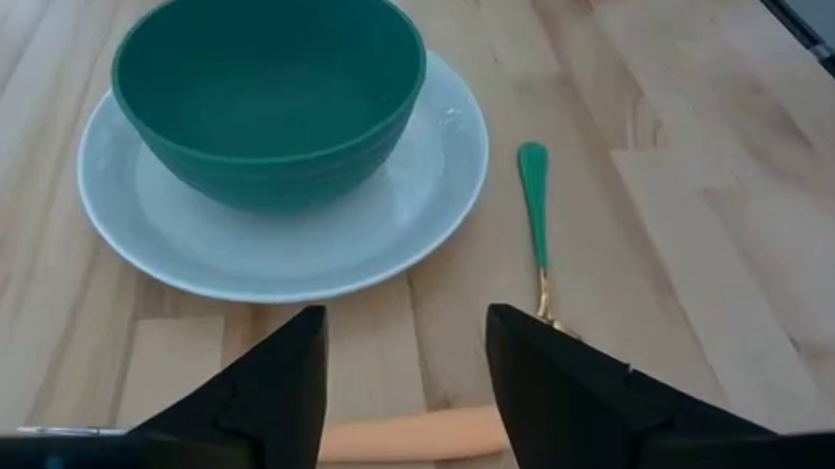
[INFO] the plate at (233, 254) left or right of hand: left
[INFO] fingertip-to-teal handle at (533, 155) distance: 0.25 m
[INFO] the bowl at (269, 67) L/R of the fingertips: left
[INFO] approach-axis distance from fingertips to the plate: 0.16 m
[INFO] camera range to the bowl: 0.32 m
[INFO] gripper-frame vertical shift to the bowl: up 0.05 m
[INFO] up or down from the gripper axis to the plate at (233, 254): down
